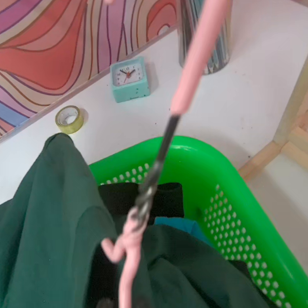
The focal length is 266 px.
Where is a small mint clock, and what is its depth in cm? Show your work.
Location: (131, 82)
Edges: (125, 60), (133, 99)
Span in the image = √((133 − 125)² + (99 − 60)²) = 40 px
Physical span ≈ 6.8 cm
Distance = focal length × physical span / span in the image = 266 × 6.8 / 40 = 45.2 cm
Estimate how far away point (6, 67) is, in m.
0.459
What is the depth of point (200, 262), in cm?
20.5
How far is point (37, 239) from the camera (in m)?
0.202
